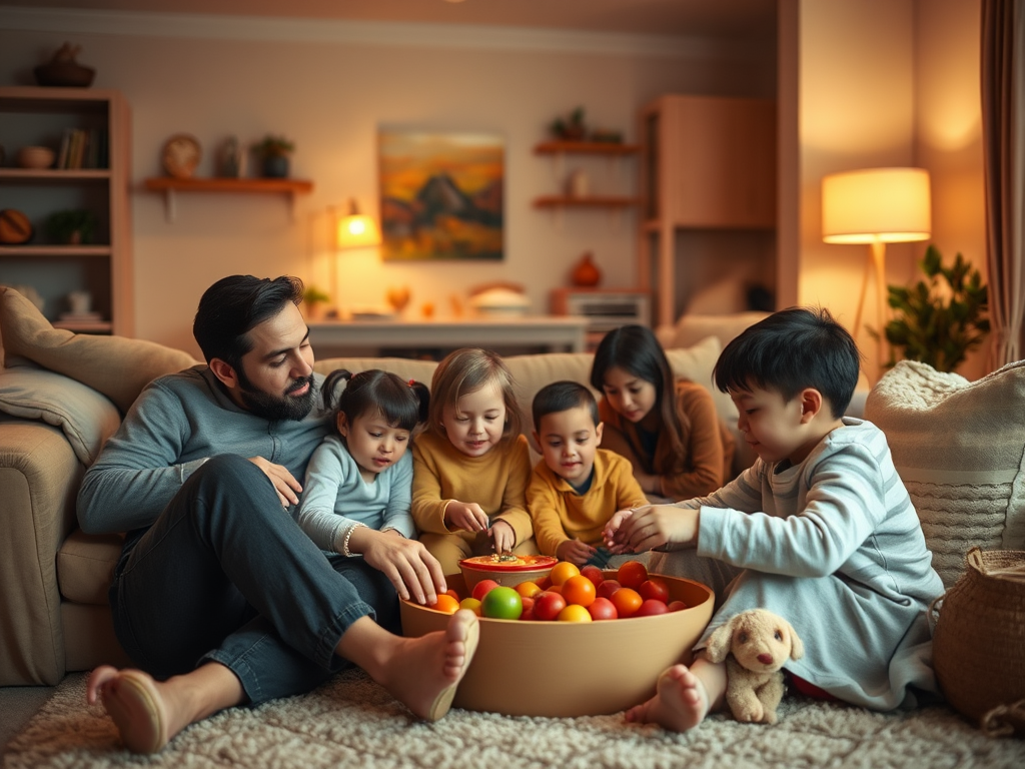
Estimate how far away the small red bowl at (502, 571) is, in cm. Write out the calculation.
Opposite edges: (462, 575), (557, 563)
Physical size ≈ 18.9 cm
Size in the image = √((557 − 462)² + (575 − 563)²) = 96 px
Focal length ≈ 940 px
Depth = focal length × physical size / size in the image = 940 × 18.9 / 96 = 185.1 cm
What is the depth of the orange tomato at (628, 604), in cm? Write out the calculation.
Opposite edges: (609, 599), (642, 599)
Physical size ≈ 5.9 cm
Size in the image = 642 − 609 = 33 px
Depth = focal length × physical size / size in the image = 940 × 5.9 / 33 = 168.1 cm
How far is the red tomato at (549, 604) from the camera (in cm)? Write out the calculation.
Opposite edges: (534, 605), (566, 605)
Physical size ≈ 5.6 cm
Size in the image = 566 − 534 = 32 px
Depth = focal length × physical size / size in the image = 940 × 5.6 / 32 = 164.5 cm
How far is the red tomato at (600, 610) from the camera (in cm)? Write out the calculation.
Opposite edges: (587, 608), (616, 608)
Physical size ≈ 5.1 cm
Size in the image = 616 − 587 = 29 px
Depth = focal length × physical size / size in the image = 940 × 5.1 / 29 = 165.3 cm
